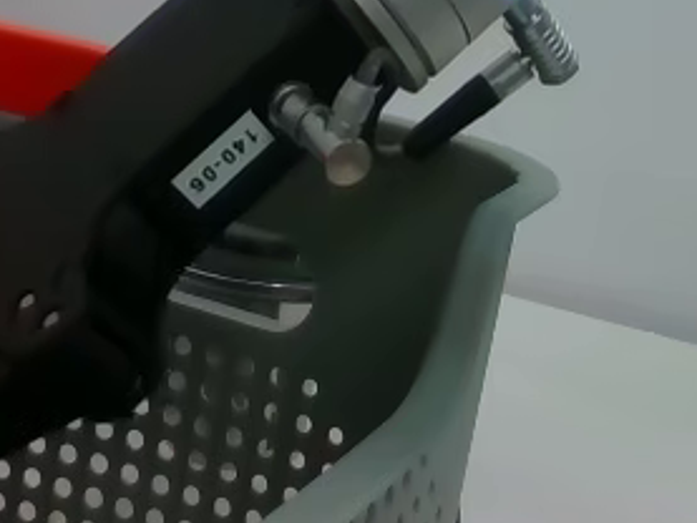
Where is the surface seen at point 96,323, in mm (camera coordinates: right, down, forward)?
(-52, 13, 328)

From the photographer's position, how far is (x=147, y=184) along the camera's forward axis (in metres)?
0.332

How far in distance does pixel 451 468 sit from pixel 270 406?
95 millimetres

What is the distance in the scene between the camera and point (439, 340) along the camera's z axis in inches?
11.97

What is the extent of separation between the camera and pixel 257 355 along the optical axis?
16.35 inches

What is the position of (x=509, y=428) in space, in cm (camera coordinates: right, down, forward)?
(7.4, 7.7, 71.3)

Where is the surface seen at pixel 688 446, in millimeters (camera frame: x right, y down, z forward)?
(160, 87, 721)

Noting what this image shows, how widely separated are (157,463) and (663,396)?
1.341 ft

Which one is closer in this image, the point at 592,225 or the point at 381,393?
the point at 381,393

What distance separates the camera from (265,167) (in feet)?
1.116

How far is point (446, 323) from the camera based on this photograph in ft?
0.998

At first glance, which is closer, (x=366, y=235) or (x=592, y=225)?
(x=366, y=235)

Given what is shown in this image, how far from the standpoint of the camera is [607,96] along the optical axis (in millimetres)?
885

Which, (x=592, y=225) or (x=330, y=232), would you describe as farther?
(x=592, y=225)

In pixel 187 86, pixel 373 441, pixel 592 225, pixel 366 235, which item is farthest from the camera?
pixel 592 225

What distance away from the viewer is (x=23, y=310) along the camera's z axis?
1.089ft

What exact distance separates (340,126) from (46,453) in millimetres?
161

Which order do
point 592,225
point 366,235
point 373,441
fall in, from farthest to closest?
1. point 592,225
2. point 366,235
3. point 373,441

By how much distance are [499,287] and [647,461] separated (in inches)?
15.91

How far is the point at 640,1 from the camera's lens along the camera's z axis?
2.839 ft

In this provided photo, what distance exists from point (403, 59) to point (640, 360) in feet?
1.741

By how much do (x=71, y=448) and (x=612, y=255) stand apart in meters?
0.523

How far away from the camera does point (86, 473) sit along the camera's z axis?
44.2 cm
